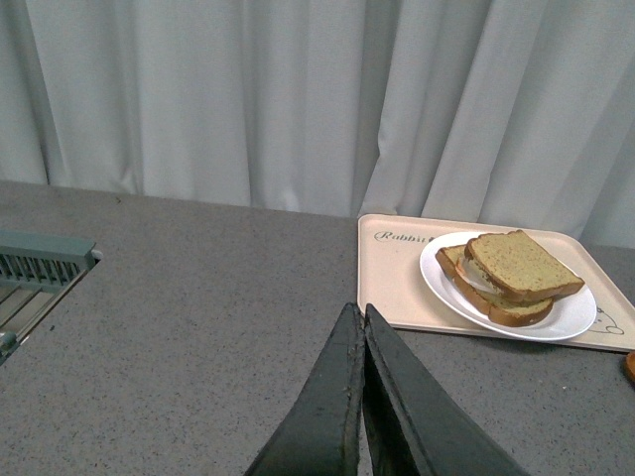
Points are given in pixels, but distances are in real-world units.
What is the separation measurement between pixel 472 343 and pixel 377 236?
24.5cm

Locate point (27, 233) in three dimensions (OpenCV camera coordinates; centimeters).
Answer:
(-44.1, -1.6, 59.6)

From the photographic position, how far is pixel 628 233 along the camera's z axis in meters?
0.685

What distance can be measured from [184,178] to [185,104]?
0.435 ft

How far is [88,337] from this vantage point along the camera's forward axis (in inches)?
17.63

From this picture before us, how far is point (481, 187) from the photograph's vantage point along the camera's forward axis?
2.135 ft

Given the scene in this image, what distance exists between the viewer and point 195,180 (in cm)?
71.0

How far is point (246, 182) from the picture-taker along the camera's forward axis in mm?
701

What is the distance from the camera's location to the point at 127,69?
62.3cm

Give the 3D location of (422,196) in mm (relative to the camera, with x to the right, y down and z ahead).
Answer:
(182, -81, 688)

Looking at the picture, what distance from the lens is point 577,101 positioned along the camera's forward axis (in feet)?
1.849

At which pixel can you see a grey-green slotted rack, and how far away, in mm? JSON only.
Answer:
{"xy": [40, 263], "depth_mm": 582}

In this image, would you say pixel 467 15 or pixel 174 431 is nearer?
pixel 174 431

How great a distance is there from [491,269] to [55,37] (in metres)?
0.708

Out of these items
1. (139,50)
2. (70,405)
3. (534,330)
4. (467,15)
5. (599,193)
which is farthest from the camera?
(599,193)

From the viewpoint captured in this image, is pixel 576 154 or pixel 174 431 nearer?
pixel 174 431

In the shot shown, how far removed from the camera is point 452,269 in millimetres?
537

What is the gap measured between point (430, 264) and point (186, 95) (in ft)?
1.498
